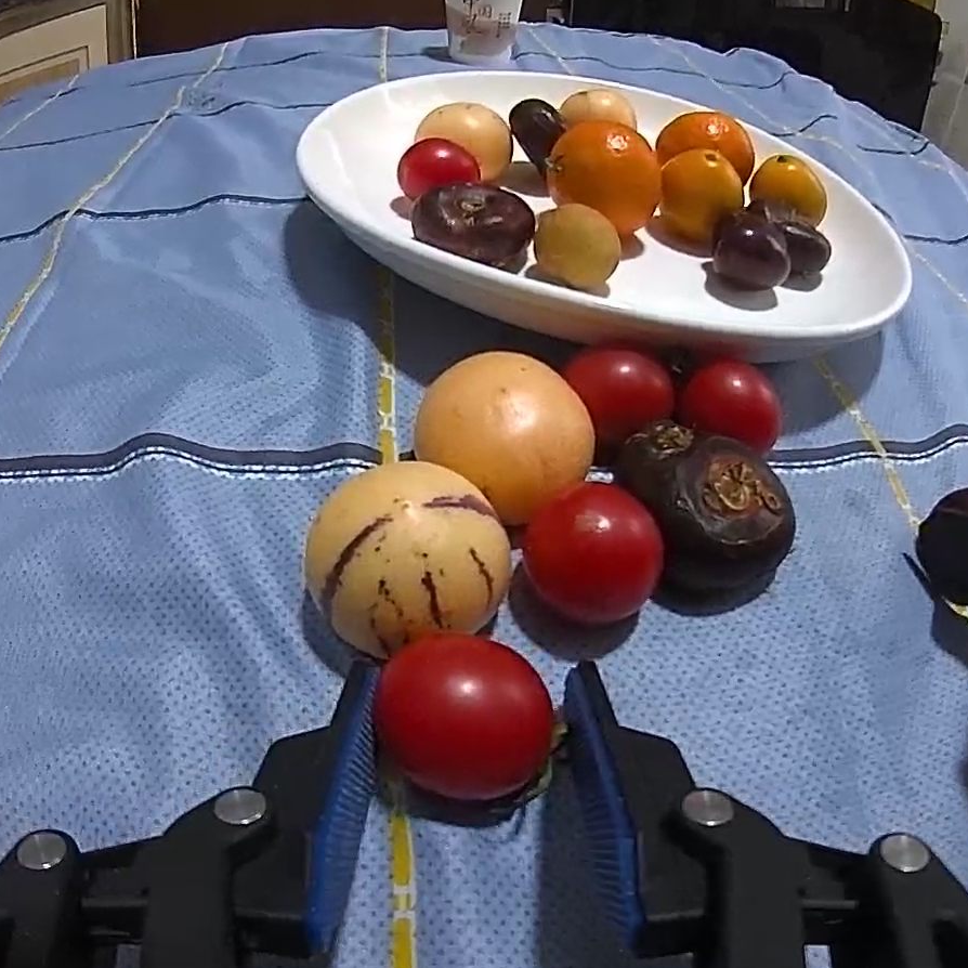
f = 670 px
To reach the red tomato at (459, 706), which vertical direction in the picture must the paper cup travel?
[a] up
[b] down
b
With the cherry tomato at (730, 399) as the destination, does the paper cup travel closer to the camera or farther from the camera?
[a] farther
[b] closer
b
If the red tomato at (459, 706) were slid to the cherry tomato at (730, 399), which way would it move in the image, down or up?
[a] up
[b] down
a
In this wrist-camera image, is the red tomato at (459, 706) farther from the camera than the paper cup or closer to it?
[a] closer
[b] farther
a
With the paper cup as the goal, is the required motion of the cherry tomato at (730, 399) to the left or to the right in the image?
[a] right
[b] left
b
